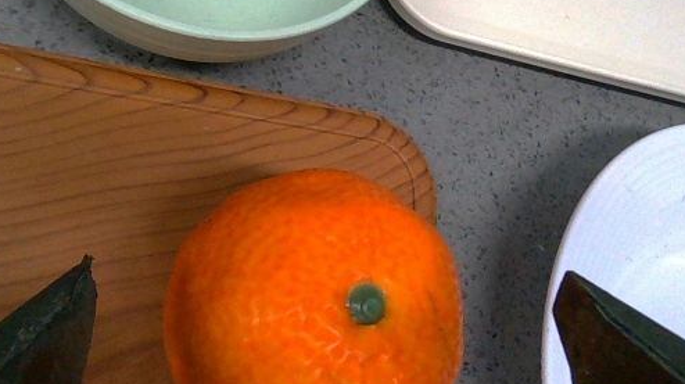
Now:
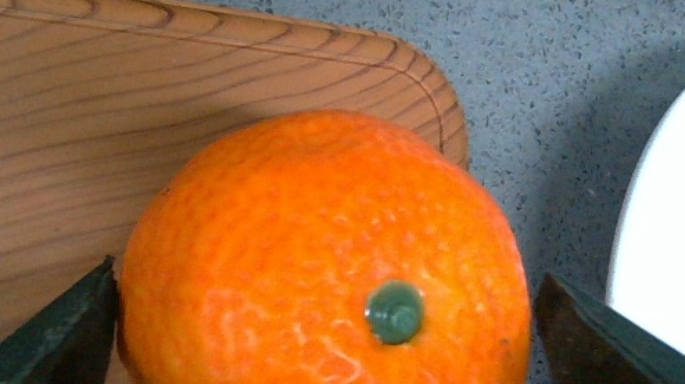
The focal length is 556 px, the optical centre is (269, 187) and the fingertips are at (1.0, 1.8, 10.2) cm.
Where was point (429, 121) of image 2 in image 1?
[404, 183]
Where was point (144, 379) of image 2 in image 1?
[192, 346]
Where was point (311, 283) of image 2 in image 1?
[311, 280]
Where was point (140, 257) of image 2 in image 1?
[191, 263]
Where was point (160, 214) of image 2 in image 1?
[206, 235]
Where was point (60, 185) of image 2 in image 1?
[116, 219]
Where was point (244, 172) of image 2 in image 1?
[267, 207]
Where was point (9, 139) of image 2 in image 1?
[78, 183]
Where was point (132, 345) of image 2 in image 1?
[183, 325]
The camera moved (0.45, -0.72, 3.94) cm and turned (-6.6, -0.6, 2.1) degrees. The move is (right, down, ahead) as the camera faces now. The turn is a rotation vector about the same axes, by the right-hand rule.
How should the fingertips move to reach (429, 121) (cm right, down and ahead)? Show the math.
Match in image 1: (404, 183)
Lens distortion: small
With the camera's turn undone = (404, 183) rotated by (6.6, 0.6, -2.1) degrees = (410, 113)
Shift in x = 410 - 429 = -19 px
Pixels from centre = 410 - 269 = 141 px
Depth = (focal length * move right - pixels from centre * move ahead) / shift = (556 * 0.45 - 141 * 3.94) / (-19) = (250.2 - 555.54) / (-19) = -305.34 / (-19) = 16.1 cm
Right of the camera = (x - centre x) * depth / focal length = (429 - 269) * 16.1 / 556 = 4.6 cm
Down from the camera = (y - centre y) * depth / focal length = (121 - 187) * 16.1 / 556 = -1.9 cm
From the fingertips = (right, down, depth) - fingertips = (4.6, -1.9, 16.1) - (1.0, 1.8, 10.2) = (3.6, -3.7, 5.9) cm
Between the fingers? no
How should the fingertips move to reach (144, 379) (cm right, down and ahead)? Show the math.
Match in image 1: (192, 346)
Lens distortion: small
With the camera's turn undone = (192, 346) rotated by (6.6, 0.6, -2.1) degrees = (204, 281)
Shift in y = 281 - 379 = -98 px
Pixels from centre = 281 - 187 = 94 px
Depth = (focal length * move down - pixels from centre * move ahead) / shift = (556 * (-0.72) - 94 * 3.94) / (-98) = (-400.32 - 370.36) / (-98) = -770.68 / (-98) = 7.9 cm
Right of the camera = (x - centre x) * depth / focal length = (144 - 269) * 7.9 / 556 = -1.8 cm
Down from the camera = (y - centre y) * depth / focal length = (379 - 187) * 7.9 / 556 = 2.7 cm
From the fingertips = (right, down, depth) - fingertips = (-1.8, 2.7, 7.9) - (1.0, 1.8, 10.2) = (-2.8, 0.9, -2.3) cm
Between the fingers? maybe
